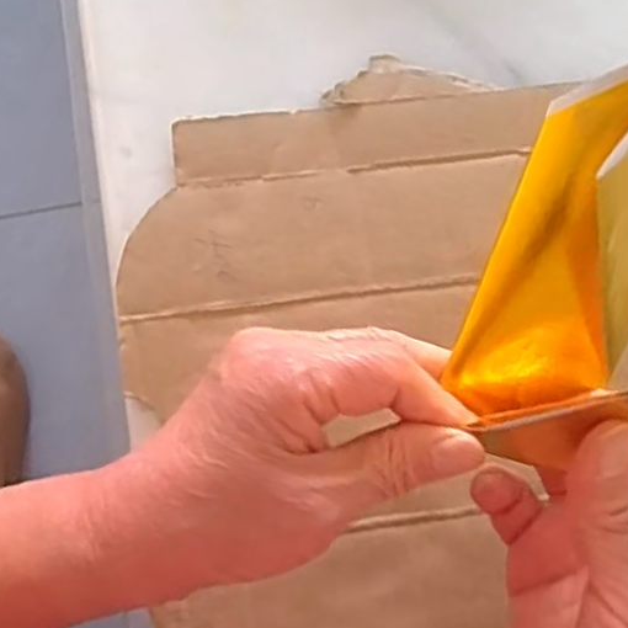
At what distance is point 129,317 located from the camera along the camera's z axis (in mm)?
374

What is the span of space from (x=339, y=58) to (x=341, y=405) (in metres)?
0.21

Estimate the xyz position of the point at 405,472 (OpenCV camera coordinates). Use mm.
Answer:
(28, 48, 284)

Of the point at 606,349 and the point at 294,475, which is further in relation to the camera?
the point at 606,349

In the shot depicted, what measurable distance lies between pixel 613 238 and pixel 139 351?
0.648ft

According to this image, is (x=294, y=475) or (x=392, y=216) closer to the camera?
(x=294, y=475)

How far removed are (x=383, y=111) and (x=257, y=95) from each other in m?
0.06

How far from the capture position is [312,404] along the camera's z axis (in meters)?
0.27

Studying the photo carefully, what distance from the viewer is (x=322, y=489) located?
270 millimetres

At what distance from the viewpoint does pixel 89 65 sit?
404mm

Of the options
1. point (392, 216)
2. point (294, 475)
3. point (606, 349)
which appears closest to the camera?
point (294, 475)

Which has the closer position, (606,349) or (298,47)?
(606,349)

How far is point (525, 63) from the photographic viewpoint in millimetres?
408

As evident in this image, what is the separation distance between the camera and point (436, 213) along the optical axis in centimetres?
39.5

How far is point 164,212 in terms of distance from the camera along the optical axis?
15.09 inches

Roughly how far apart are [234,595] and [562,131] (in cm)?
22.0

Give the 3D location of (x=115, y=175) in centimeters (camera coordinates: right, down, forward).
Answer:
(-9.3, -6.5, 39.4)

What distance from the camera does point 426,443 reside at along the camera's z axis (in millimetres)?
286

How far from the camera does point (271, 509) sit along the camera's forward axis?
268mm

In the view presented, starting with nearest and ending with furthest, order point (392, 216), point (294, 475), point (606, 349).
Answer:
point (294, 475)
point (606, 349)
point (392, 216)

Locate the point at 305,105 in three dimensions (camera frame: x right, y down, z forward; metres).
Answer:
(-0.004, -0.101, 0.405)

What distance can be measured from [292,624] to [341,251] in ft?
0.51

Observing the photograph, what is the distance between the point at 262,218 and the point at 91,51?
122 millimetres
